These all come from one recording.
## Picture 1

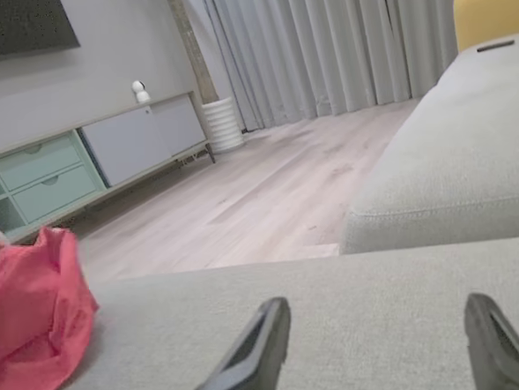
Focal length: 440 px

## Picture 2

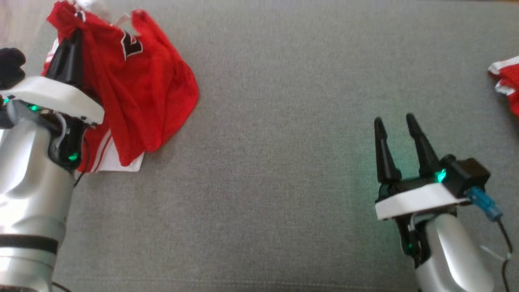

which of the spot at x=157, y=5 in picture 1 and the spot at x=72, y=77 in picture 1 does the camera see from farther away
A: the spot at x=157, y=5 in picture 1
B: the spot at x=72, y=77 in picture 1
A
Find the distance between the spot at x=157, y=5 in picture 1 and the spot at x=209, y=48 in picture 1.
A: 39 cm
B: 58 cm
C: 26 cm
B
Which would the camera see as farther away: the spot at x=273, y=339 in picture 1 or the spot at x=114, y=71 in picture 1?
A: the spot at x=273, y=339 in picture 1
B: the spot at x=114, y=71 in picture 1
B
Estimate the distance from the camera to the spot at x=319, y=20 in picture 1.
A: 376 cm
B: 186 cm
A
